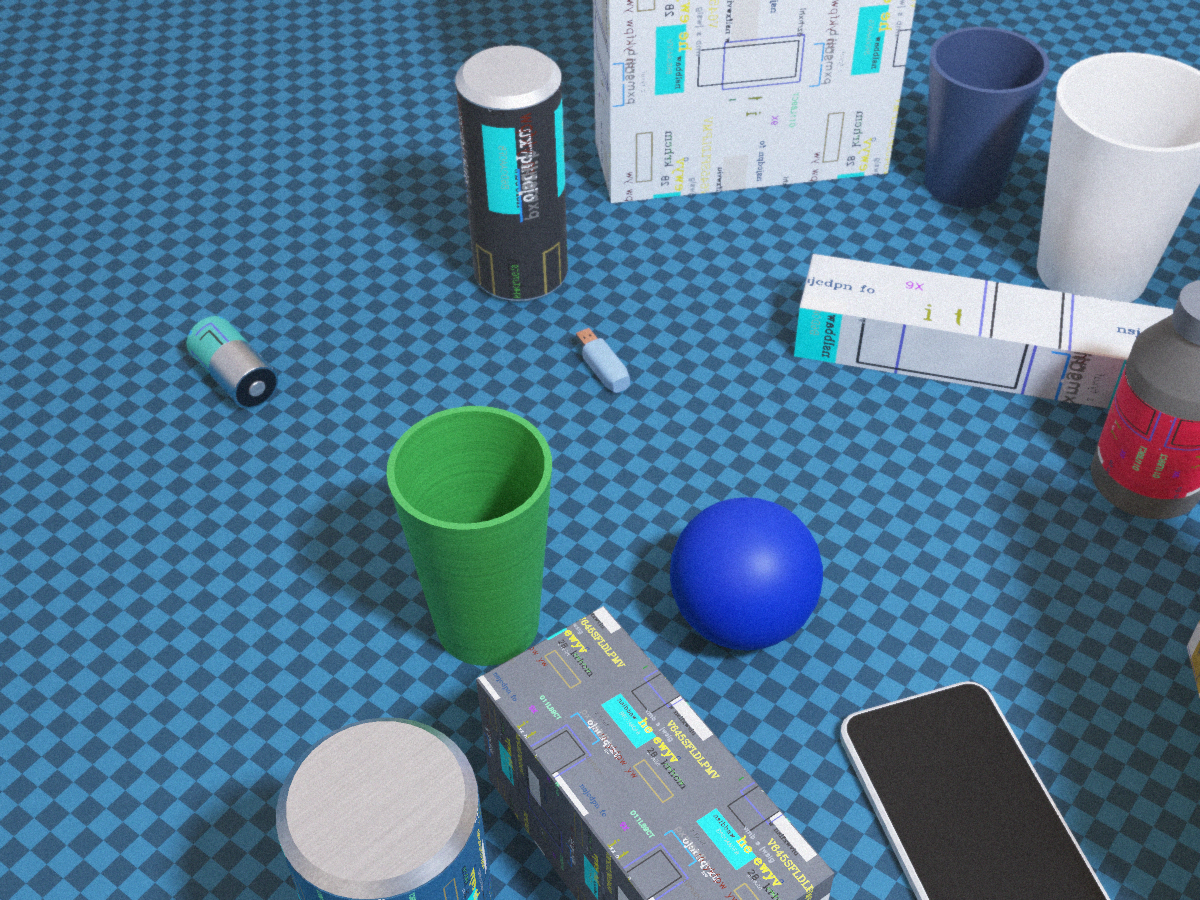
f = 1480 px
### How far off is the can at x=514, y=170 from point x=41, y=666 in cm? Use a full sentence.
A string stretched from point x=41, y=666 to the can at x=514, y=170 would measure 32.9 centimetres.

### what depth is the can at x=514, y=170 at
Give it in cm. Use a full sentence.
The picture puts the can at x=514, y=170 at a depth of 75.4 centimetres.

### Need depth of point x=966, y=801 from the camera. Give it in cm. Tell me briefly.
Point x=966, y=801 appears at a camera distance of 60.5 centimetres.

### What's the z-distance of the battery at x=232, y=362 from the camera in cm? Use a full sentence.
From where the picture was taken, the battery at x=232, y=362 is about 75.9 centimetres away.

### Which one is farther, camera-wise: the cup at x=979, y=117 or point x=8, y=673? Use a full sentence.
Between point x=8, y=673 and the cup at x=979, y=117, the one that lies farther from the camera is the cup at x=979, y=117.

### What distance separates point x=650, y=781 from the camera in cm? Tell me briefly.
Point x=650, y=781 is at a depth of 53.6 centimetres.

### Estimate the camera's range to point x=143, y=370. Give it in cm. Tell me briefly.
The camera sees point x=143, y=370 at a depth of 79.2 centimetres.

